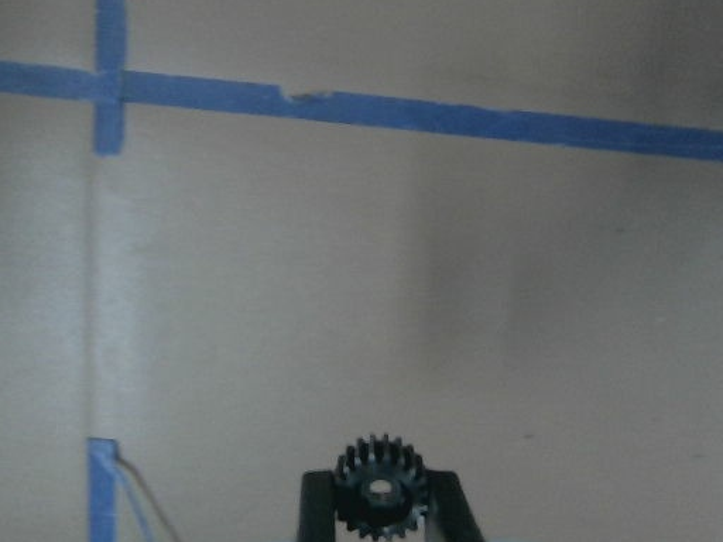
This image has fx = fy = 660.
Operator: Estimate the smaller black gear's real width, not how big it looks in the image. (in mm)
Robot: 22
Operator: Camera distance of the smaller black gear? (in mm)
Robot: 157
